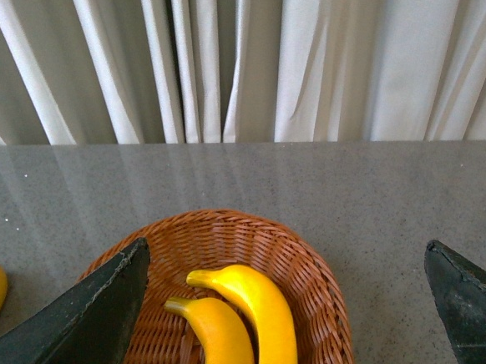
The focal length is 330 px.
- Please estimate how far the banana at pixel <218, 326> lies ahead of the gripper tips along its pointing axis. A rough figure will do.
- That'd be 10 centimeters.
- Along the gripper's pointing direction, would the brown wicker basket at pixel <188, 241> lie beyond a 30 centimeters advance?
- no
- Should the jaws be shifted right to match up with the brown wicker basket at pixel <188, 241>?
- no
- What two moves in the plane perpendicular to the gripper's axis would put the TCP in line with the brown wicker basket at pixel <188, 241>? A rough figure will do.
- Go 9 centimeters to the left and 18 centimeters down.
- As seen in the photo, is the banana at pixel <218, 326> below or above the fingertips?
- In the photo, the banana at pixel <218, 326> is below the fingertips.
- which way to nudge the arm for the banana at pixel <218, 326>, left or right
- left
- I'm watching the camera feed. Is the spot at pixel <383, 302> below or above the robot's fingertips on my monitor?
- The spot at pixel <383, 302> appears below the robot's fingertips in the camera image.
